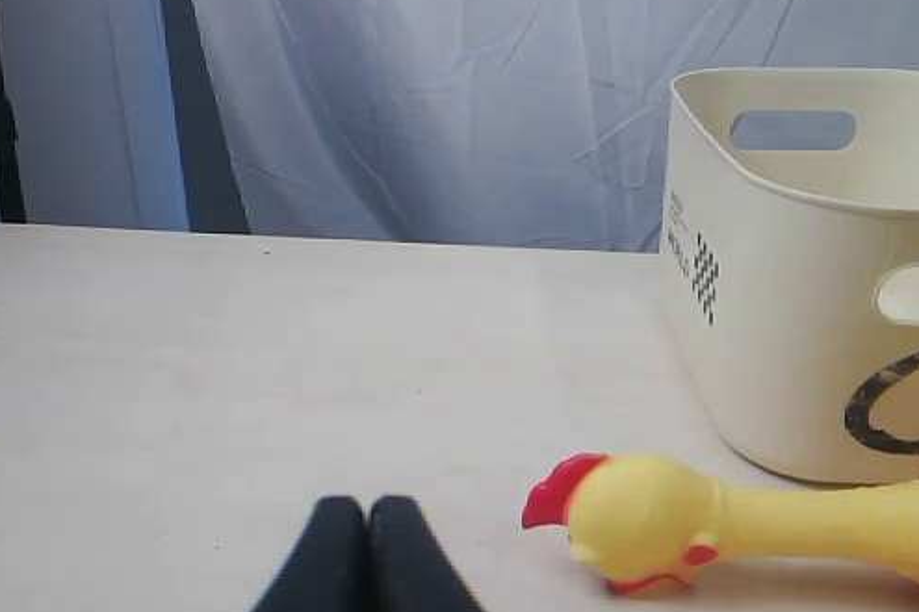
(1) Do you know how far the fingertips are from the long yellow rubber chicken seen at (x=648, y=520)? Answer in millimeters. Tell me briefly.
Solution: I estimate 259 millimeters.
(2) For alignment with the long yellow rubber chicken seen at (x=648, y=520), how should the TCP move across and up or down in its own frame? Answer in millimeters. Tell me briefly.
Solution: You'd move 108 millimeters to the right and 124 millimeters down.
